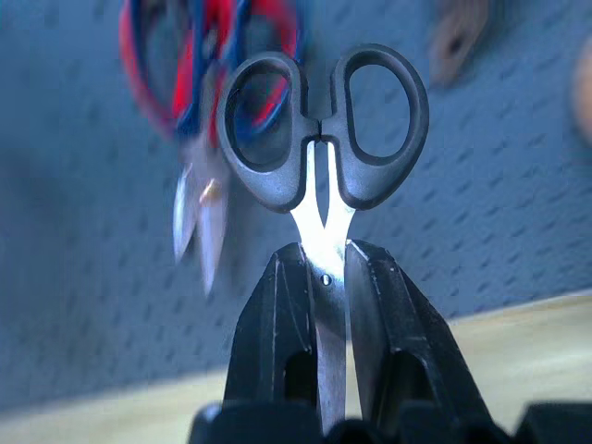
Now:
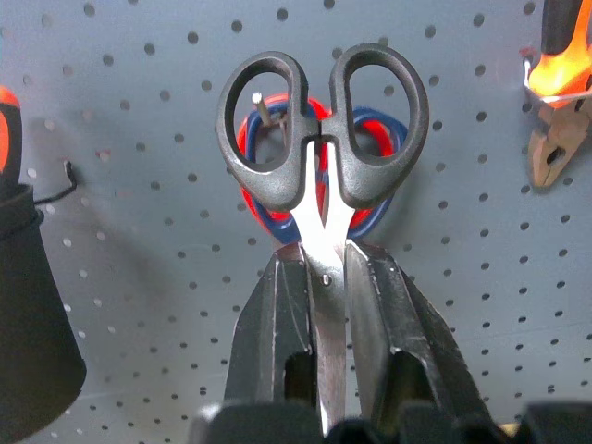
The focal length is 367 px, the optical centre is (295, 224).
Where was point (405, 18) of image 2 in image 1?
out of view
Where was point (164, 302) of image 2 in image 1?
[53, 229]
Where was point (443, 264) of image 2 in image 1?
hidden
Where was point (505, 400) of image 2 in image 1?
hidden
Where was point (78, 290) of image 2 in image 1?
out of view
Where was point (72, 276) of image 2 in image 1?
out of view
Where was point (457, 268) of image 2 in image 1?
hidden
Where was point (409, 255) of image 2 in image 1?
hidden
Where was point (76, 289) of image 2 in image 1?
out of view
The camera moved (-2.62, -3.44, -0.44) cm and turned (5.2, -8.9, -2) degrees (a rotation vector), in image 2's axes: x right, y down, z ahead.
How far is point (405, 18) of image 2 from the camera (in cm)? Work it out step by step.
Match in image 1: out of view, so can't triangulate
Depth ~ 18.7 cm
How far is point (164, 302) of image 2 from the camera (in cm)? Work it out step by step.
Match in image 1: (53, 229)
Lens distortion: small
Corrected for the turn = (53, 229) rotated by (-5.2, 8.9, 2) degrees = (126, 254)
Parallax in y = 254 - 302 = -48 px
Pixels from centre = 254 - 224 = 30 px
Depth = (focal length * move down - pixels from centre * move ahead) / parallax = (367 * (-3.44) - 30 * (-0.44)) / (-48) = (-1262.48 - (-13.2)) / (-48) = -1249.28 / (-48) = 26.0 cm
